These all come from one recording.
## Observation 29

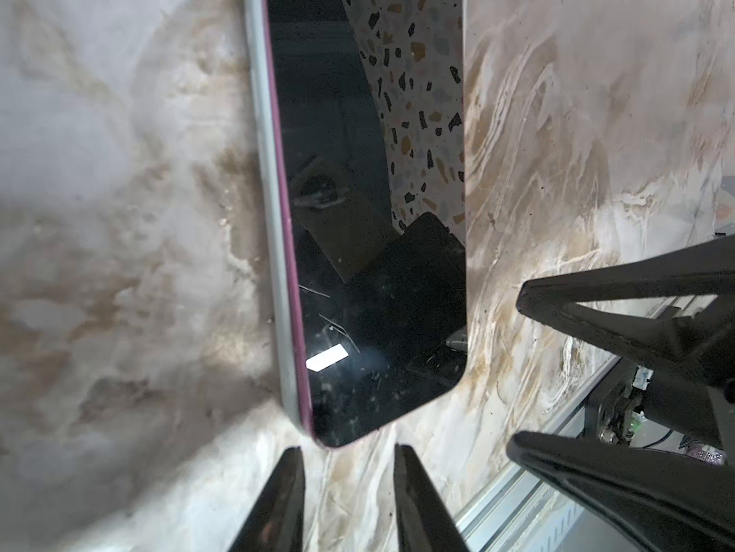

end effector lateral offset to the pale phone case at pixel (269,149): Left by 0.02m
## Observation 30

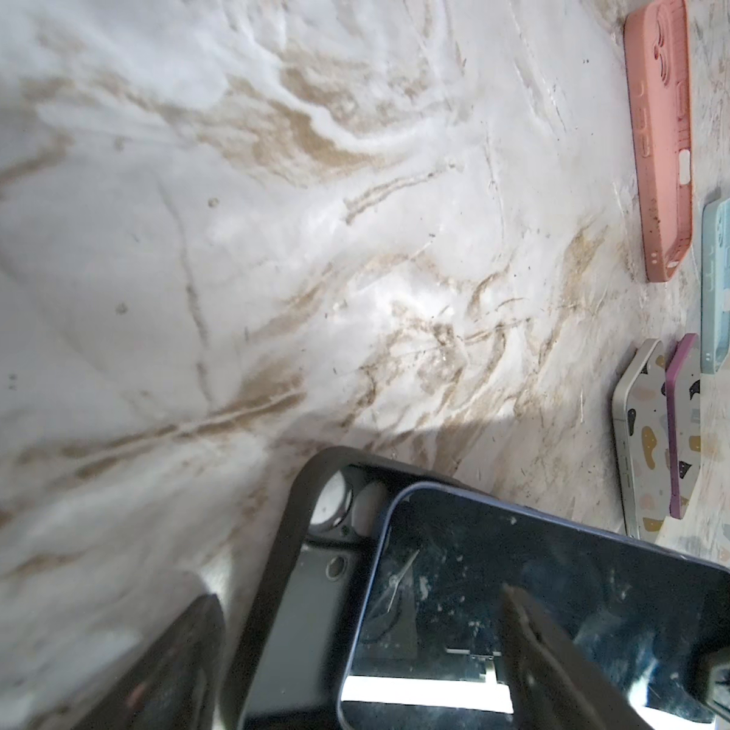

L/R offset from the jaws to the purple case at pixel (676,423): Right by 0.25m
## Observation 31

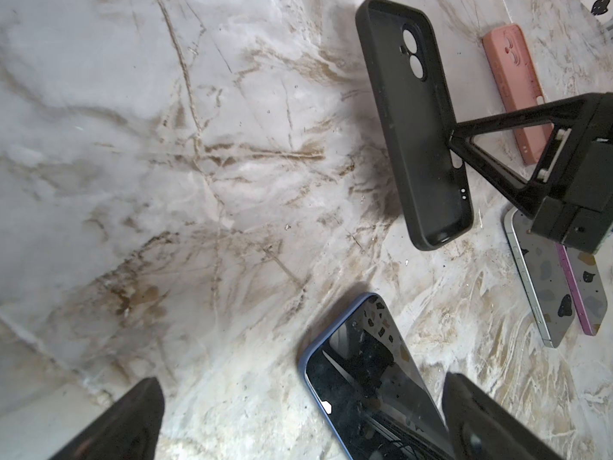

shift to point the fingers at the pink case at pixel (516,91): Right by 0.25m / up by 0.07m
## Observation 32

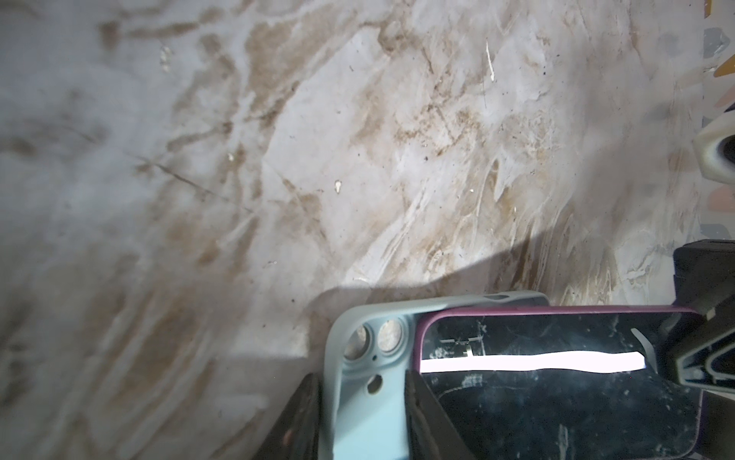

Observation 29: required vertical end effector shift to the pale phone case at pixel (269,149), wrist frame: Up by 0.07m
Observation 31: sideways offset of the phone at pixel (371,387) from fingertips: Right by 0.04m
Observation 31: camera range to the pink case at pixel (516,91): 0.34m
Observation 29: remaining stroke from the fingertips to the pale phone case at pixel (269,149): 0.04m
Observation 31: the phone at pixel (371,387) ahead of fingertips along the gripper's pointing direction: 0.06m
